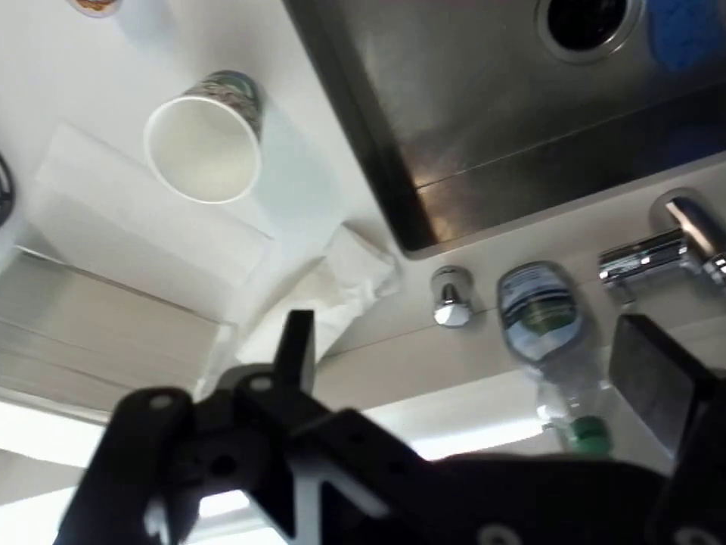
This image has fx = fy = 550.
Is pixel (631, 353) at a shallower depth than pixel (532, 272)? (Y/N)
Answer:
Y.
Tell me the distance from the camera to pixel (234, 225). I need it in inches. No need to be exact. Spell it out.
Answer:
Twenty-three inches.
depth of pixel (354, 288)
I need it in inches. No need to be exact. Spell it out.
Answer:
Twenty-four inches.
